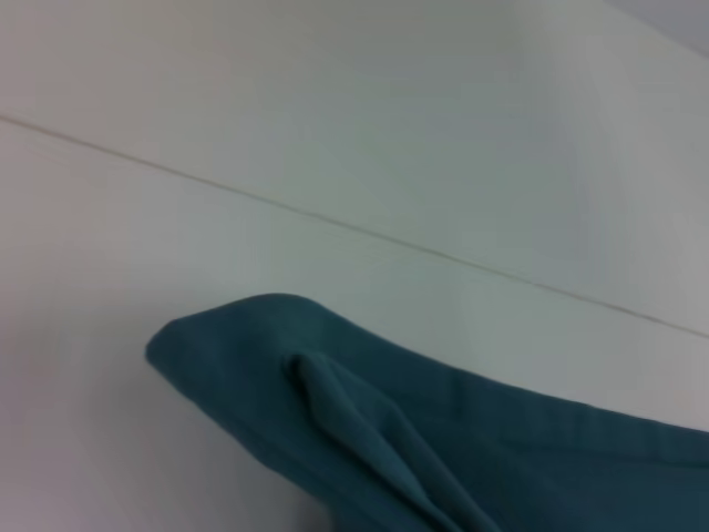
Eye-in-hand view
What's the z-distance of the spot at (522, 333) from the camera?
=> 38.8 cm
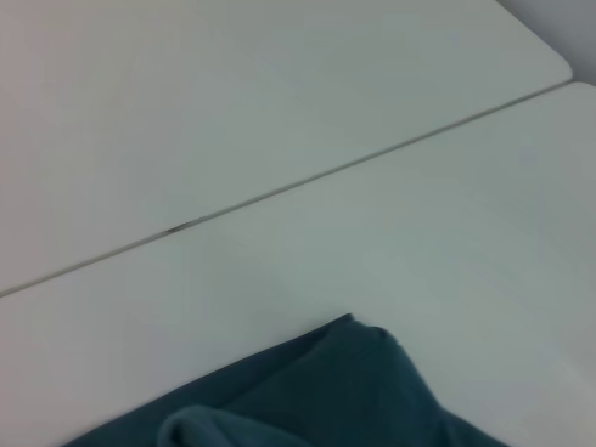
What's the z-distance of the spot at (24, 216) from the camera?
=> 41.5 cm
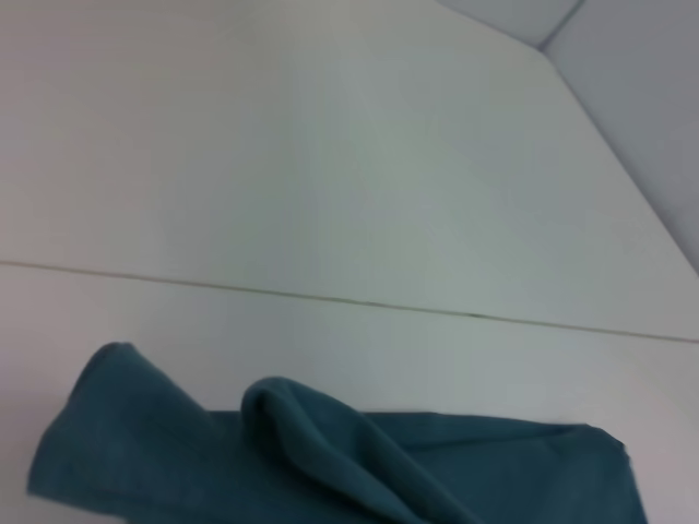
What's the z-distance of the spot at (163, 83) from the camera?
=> 51.2 cm
